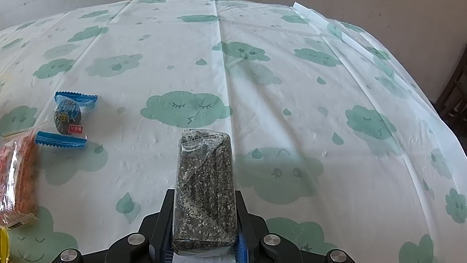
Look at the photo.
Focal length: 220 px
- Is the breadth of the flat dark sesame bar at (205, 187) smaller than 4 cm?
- yes
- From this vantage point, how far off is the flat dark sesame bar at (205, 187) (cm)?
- 9.6 cm
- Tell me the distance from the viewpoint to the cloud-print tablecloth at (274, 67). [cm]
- 22.9 cm
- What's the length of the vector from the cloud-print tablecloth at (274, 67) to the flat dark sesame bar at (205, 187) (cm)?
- 18.3 cm
